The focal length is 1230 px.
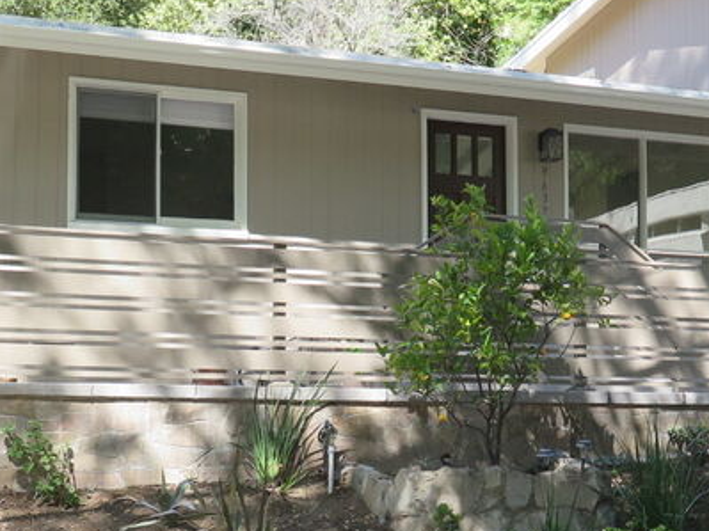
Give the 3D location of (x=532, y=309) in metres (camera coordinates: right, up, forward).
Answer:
(1.07, -0.27, 7.37)

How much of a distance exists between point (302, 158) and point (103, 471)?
164 inches

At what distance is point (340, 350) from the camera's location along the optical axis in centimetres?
874

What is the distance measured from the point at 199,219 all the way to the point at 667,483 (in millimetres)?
5347

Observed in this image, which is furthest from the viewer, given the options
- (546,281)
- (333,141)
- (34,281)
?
(333,141)

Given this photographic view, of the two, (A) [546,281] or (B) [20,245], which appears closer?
(A) [546,281]

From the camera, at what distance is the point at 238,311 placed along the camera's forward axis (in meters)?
8.62

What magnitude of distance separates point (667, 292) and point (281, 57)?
3.65 metres

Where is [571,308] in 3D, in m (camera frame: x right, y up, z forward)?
(1.27, -0.25, 7.18)

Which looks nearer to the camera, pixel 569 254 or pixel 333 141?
pixel 569 254

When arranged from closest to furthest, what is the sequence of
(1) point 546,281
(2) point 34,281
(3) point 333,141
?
(1) point 546,281, (2) point 34,281, (3) point 333,141

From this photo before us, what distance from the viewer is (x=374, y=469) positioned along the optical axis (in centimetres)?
762

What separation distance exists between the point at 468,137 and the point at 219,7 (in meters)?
12.8

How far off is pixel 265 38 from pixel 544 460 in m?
15.9

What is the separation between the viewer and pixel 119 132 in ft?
35.1

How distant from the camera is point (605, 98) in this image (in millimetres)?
11395

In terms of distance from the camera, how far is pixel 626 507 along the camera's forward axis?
270 inches

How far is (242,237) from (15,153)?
79.5 inches

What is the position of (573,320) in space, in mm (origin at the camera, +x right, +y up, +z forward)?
(1441, -367, 8068)

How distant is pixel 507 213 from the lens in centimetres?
1155

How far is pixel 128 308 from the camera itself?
28.1 ft

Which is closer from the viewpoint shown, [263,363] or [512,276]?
[512,276]

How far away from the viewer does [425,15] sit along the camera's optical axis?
2538cm
